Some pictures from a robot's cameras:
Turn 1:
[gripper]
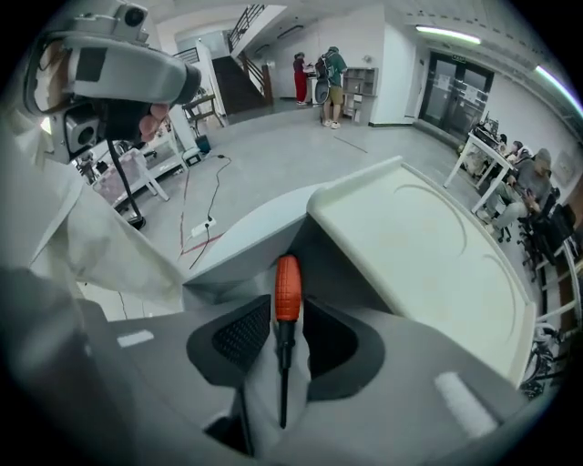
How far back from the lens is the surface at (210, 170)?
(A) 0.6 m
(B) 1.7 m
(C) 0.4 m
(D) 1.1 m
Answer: (B)
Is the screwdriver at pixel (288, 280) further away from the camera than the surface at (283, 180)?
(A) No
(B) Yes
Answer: (A)
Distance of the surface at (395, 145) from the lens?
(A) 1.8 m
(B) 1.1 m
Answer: (A)
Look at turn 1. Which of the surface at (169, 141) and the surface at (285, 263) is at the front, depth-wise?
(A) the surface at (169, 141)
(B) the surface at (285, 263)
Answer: (B)
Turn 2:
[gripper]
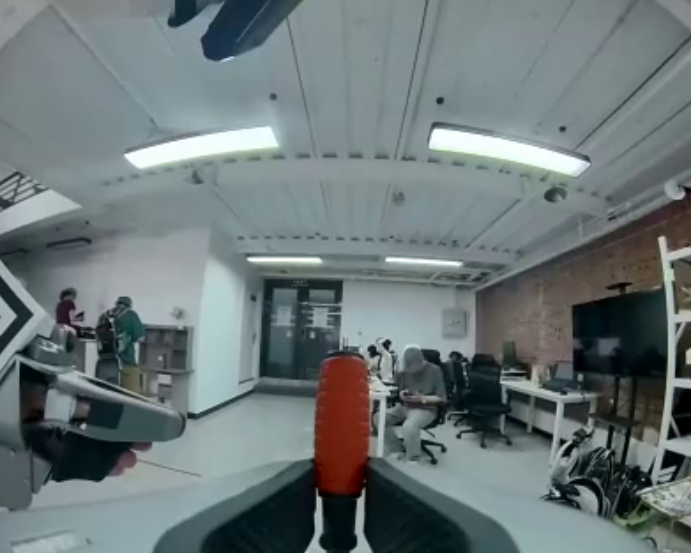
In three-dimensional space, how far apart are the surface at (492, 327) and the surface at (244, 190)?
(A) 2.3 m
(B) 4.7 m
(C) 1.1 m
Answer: (B)
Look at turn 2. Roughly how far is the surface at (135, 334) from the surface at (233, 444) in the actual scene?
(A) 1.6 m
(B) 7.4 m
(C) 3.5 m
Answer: (A)
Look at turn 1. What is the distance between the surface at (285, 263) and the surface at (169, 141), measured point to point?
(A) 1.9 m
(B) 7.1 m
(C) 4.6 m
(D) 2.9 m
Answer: (D)
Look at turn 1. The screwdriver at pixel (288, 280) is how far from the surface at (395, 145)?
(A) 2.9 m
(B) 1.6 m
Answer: (A)
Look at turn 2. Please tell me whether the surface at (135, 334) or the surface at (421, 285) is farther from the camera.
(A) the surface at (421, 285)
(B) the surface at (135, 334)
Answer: (A)
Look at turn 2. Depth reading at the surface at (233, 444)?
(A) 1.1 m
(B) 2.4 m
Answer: (B)
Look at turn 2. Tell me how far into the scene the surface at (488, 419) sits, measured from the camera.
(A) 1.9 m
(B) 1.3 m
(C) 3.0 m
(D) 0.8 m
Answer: (C)
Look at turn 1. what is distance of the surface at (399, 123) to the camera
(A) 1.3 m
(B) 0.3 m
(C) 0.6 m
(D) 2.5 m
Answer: (D)
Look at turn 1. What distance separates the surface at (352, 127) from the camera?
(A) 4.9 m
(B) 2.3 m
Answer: (B)
